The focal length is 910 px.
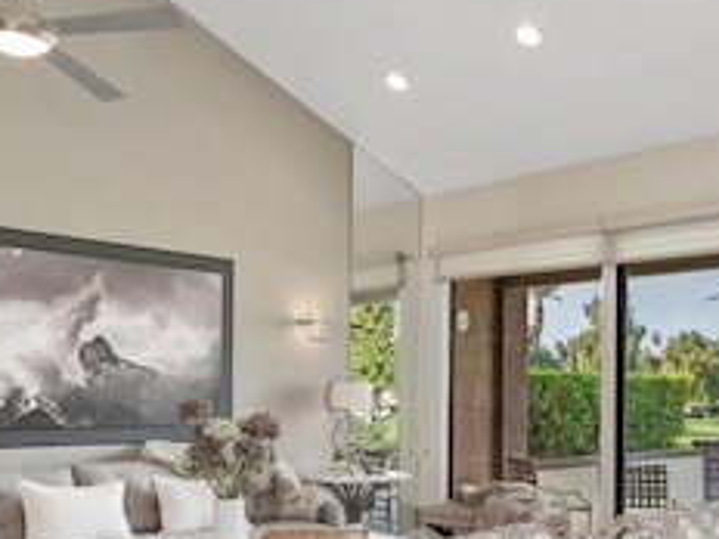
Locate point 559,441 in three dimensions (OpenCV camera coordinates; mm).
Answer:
(1511, 1300, 6663)

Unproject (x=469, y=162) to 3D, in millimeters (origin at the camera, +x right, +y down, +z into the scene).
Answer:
(848, -776, 7010)

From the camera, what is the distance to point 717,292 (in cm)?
583

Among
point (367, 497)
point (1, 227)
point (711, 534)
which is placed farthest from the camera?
point (367, 497)

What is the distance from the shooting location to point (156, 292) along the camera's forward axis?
6233 millimetres

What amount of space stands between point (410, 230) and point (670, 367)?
2580 mm

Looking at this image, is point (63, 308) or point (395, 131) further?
point (395, 131)

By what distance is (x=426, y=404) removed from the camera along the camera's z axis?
7.46 meters

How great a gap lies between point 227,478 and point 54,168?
2.83m

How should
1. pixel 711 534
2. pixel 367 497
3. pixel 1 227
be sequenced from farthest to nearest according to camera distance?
pixel 367 497 → pixel 1 227 → pixel 711 534

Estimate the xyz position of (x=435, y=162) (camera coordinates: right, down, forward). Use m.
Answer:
(0.61, -0.79, 7.20)

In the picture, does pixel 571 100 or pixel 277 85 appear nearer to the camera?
pixel 571 100

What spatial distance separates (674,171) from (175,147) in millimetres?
3333

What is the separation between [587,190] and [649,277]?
755 millimetres

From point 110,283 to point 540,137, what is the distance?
3048 millimetres

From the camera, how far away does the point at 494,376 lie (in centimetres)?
725

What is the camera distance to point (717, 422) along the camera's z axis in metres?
5.76

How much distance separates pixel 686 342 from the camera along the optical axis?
19.6 feet

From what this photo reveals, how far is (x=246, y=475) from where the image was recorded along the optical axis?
3.84 meters

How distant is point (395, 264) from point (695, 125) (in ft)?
9.43

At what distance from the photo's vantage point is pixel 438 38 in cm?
582

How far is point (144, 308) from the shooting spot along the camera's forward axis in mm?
6157

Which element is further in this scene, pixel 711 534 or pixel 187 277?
pixel 187 277
